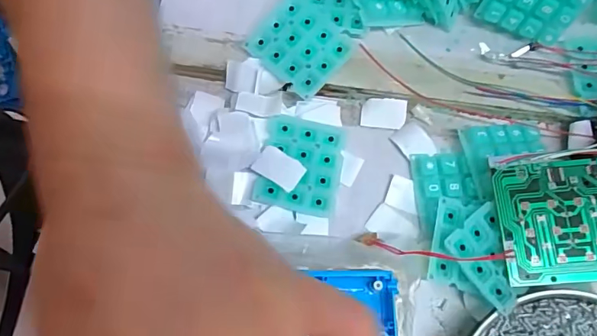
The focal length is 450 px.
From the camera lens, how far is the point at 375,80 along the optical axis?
301mm

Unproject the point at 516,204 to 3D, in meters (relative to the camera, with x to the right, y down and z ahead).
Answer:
(0.124, 0.021, 0.257)

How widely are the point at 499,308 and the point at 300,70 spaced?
182mm

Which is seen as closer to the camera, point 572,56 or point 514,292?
point 514,292

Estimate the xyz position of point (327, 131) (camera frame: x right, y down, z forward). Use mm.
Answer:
(18, -23, 289)

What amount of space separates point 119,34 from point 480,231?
238 mm

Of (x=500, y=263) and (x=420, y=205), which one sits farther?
(x=420, y=205)

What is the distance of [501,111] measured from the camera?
0.302m

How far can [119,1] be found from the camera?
9.90 inches

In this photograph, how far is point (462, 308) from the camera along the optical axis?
0.886ft

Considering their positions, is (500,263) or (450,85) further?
(450,85)

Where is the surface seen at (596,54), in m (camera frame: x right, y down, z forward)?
(0.201, -0.077, 0.305)

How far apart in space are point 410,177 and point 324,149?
59mm

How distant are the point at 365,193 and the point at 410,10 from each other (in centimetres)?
12.9

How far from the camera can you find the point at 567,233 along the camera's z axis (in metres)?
0.251

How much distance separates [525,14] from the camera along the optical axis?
29.9 cm

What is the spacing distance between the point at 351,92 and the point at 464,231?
0.116 meters

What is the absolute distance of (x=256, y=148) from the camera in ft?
0.936

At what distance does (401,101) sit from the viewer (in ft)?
0.992

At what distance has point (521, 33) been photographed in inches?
12.10

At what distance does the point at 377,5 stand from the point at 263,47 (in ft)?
0.260
